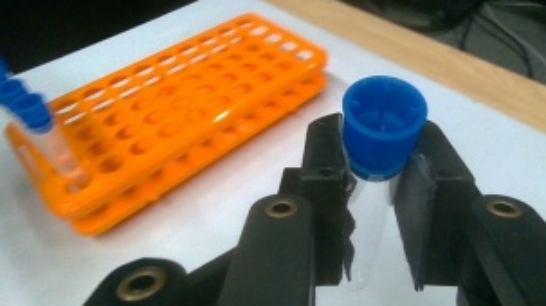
Report the longest visible dimension of the orange rack. Report lengths in centimetres. Roughly is fine. Spell it out.

twenty-four centimetres

